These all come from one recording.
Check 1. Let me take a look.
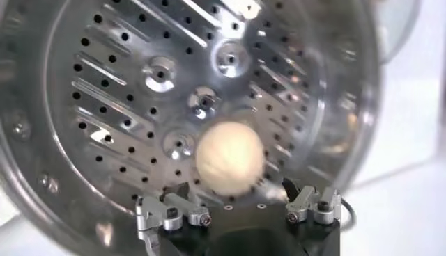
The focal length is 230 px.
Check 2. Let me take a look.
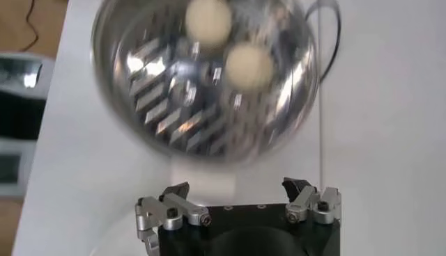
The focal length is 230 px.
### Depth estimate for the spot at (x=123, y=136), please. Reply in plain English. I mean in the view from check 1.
Its depth is about 22.9 cm.

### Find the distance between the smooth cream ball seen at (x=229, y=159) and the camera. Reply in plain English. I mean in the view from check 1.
The depth is 20.9 cm.

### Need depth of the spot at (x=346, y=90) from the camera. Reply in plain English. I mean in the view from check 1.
22.1 cm, roughly.

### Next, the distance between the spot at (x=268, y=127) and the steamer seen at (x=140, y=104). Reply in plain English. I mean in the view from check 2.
It's about 19.8 cm.

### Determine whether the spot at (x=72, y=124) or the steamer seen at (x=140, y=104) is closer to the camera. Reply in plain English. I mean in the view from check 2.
The nearer one is the steamer seen at (x=140, y=104).

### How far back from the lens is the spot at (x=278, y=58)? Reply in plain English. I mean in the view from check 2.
The camera is 37.1 cm from the spot at (x=278, y=58).

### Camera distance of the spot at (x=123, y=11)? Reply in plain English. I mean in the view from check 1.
I'd estimate 20.1 cm.

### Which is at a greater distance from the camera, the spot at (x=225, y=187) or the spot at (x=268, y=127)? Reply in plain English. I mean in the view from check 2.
The more distant is the spot at (x=225, y=187).

